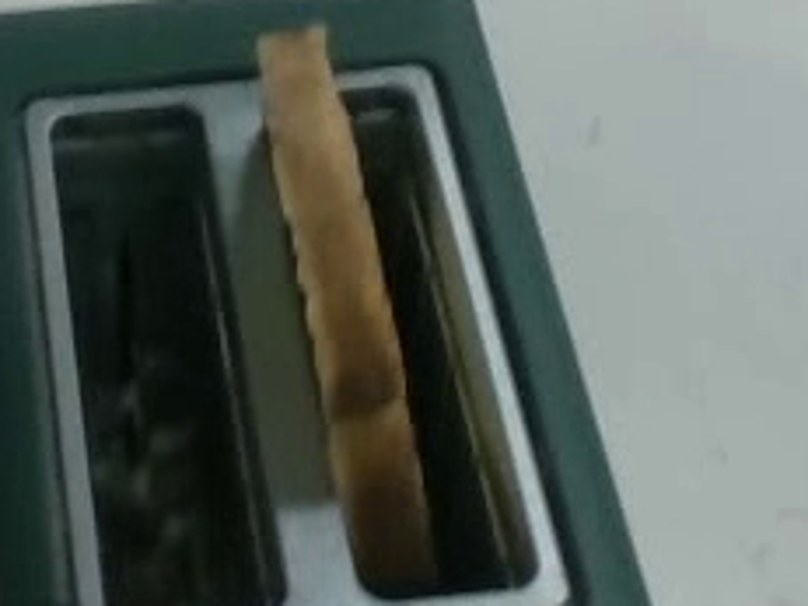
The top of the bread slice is 21cm above the table.
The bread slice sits 38cm from the camera.
